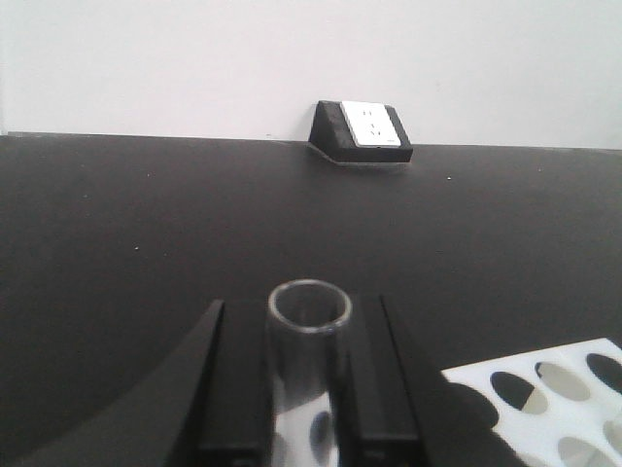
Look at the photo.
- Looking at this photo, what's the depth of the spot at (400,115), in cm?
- about 84.4 centimetres
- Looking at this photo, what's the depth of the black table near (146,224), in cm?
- about 43.9 centimetres
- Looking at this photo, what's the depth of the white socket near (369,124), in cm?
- about 75.0 centimetres
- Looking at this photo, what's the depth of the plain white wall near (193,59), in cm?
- about 63.0 centimetres
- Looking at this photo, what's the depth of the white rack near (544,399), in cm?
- about 20.0 centimetres
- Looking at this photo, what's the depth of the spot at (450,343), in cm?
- about 37.3 centimetres
